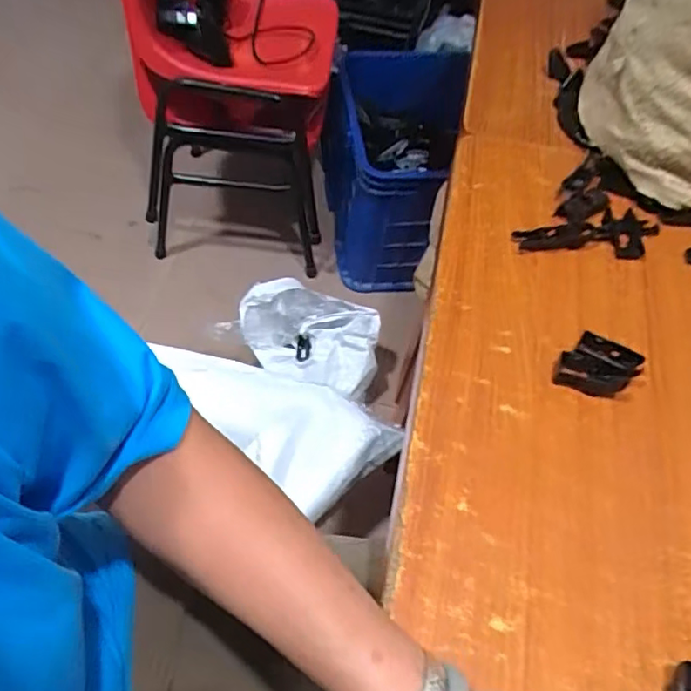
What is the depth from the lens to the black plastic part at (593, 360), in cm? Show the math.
Edge pixels: (560, 353), (631, 381)
Real size parallel to the image plane ≈ 6.0 cm
Apparent size = √((631 − 560)² + (381 − 353)²) = 76 px
Focal length ≈ 590 px
Depth = focal length × real size ÷ apparent size = 590 × 6.0 ÷ 76 = 46.6 cm
